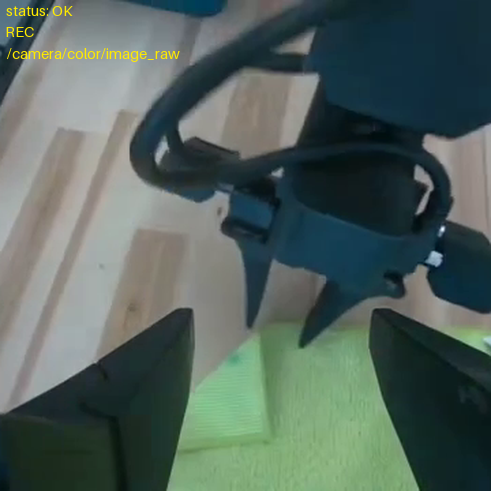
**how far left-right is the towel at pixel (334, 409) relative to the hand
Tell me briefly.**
Estimate: 4.8 cm to the right.

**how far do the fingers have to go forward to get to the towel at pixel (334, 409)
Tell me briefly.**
The towel at pixel (334, 409) is 12.4 cm ahead.

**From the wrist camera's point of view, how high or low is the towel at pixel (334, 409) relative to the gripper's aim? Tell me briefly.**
13.4 cm down relative to the gripper axis.

